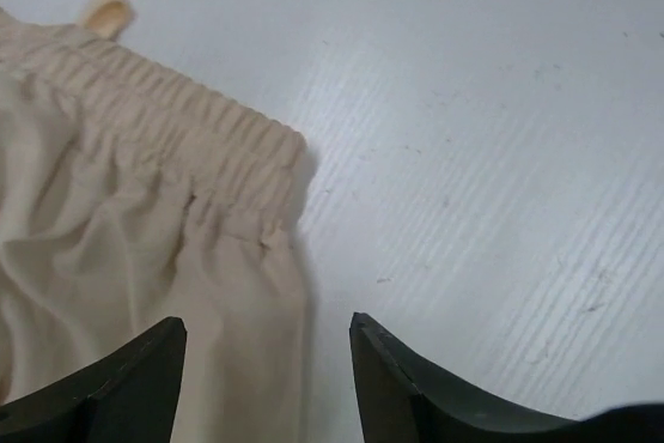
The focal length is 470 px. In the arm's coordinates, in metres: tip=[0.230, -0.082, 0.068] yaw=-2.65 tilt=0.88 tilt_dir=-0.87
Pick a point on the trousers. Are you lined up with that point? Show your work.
Trousers: pixel (78, 237)
Going straight down, the gripper lands at: (299, 309)
Gap right in the picture ~ -0.097 m
Gap up in the picture ~ 0.031 m
Picture right, in the arm's axes = (cos(yaw), sin(yaw)) = (cos(-2.65), sin(-2.65)) = (-0.882, -0.472)
Picture up, in the arm's axes = (-sin(yaw), cos(yaw)) = (0.472, -0.882)
Move = gap right * picture right + gap up * picture up = -0.097 * (-0.882, -0.472) + 0.031 * (0.472, -0.882) = (0.100, 0.018) m
Goal = tip + move = (0.230, -0.082) + (0.100, 0.018) = (0.330, -0.064) m
Length of the move = sqrt(0.100**2 + 0.018**2) = 0.102 m
Lined up (within 0.02 m)? 0.102 >= 0.02, so no
